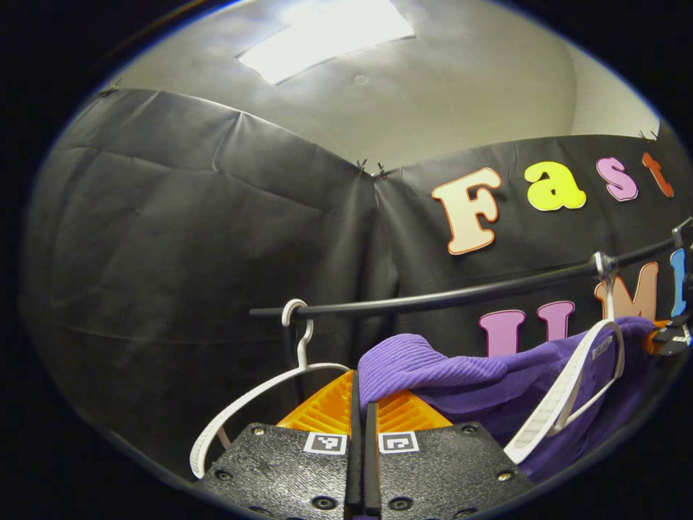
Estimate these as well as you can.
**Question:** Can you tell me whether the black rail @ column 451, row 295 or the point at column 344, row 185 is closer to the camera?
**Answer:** Comparing how far the black rail @ column 451, row 295 and the point at column 344, row 185 are from the camera, the nearer is the black rail @ column 451, row 295.

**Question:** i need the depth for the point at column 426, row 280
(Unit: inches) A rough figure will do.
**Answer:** Measured from the camera, the point at column 426, row 280 is 31 inches away.

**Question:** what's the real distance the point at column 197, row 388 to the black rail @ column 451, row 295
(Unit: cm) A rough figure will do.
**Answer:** Straight-line distance, the point at column 197, row 388 to the black rail @ column 451, row 295: 41 centimetres.

